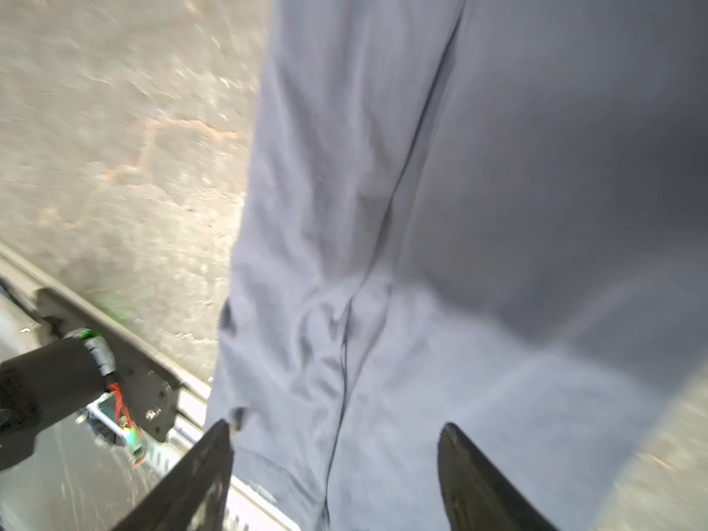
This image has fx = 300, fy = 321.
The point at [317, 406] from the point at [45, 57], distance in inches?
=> ~13.3 inches
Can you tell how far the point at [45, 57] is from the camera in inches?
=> ~9.0 inches
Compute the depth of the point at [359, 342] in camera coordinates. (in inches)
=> ~7.1 inches
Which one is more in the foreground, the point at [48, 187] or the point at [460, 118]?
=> The point at [460, 118]
